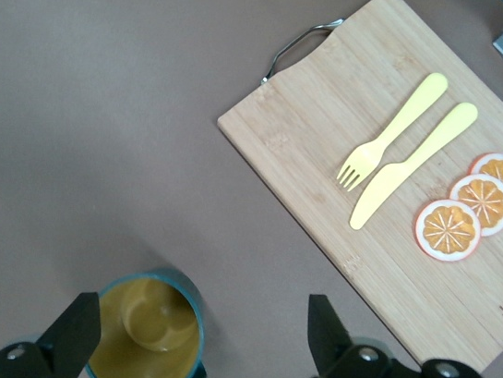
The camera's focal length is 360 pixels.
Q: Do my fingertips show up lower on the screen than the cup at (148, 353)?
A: no
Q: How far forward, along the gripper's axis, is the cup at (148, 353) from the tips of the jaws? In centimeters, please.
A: ~14.3 centimetres
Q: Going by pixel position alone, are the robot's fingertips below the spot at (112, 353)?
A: no
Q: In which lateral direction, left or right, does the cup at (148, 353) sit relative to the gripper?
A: left
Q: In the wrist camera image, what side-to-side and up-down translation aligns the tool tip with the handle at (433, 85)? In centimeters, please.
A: right by 21.7 centimetres, up by 13.9 centimetres
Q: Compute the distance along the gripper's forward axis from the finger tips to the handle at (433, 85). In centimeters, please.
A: ~20.4 centimetres
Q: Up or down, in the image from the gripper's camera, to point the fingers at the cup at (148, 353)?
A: down
